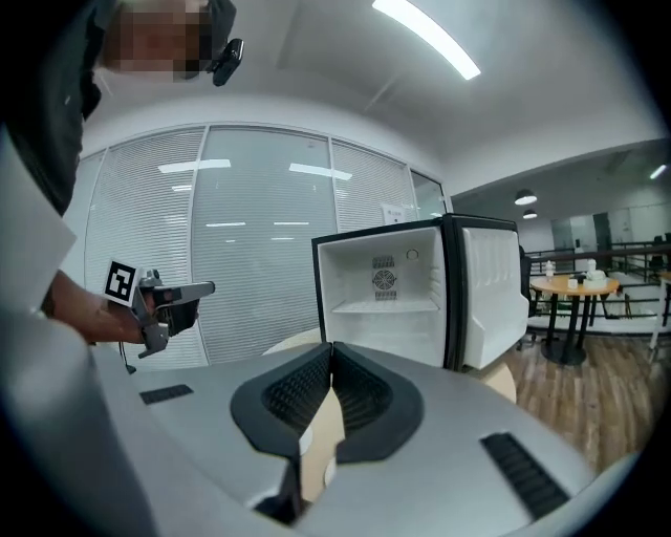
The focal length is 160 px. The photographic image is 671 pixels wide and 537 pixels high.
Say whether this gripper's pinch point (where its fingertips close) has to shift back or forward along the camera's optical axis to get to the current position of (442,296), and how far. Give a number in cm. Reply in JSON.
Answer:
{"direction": "forward", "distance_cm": 28.2}

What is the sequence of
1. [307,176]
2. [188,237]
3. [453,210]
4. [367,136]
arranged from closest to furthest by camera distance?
1. [188,237]
2. [307,176]
3. [367,136]
4. [453,210]

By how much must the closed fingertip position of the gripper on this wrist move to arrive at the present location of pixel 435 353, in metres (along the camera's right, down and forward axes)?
(0.335, 0.231, 0.325)

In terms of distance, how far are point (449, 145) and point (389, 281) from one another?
2986mm

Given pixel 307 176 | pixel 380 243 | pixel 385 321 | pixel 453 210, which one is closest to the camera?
pixel 380 243

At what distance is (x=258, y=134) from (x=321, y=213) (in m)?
0.904

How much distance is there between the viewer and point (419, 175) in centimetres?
194.5

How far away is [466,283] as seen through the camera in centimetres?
32.7

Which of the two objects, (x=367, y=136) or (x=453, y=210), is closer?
(x=367, y=136)

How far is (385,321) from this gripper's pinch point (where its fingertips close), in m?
0.617

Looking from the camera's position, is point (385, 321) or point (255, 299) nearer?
point (385, 321)

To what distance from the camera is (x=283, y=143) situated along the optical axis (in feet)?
3.715

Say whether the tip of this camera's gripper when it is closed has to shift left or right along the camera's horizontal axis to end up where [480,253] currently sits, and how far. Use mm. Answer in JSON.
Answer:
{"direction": "right", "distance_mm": 418}

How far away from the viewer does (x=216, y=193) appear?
911 mm

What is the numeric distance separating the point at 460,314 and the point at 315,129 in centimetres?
180.0

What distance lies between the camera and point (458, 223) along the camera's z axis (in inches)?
12.86

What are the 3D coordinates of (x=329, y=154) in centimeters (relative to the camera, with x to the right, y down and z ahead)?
(-5.3, -105.6, 130.1)

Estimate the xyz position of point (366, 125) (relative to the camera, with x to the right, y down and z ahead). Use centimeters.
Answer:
(38.0, -174.3, 154.0)

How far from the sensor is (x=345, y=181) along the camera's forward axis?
136.4cm

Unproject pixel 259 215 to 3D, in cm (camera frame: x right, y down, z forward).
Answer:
(-54.3, -37.2, 104.2)

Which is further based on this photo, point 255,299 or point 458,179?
point 458,179

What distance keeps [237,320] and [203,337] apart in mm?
267

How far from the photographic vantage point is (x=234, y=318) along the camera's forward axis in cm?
92.9

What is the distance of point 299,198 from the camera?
117.5 cm

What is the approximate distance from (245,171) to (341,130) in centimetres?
110.4

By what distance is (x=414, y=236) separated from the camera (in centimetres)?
44.1

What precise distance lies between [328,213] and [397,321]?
0.987 m
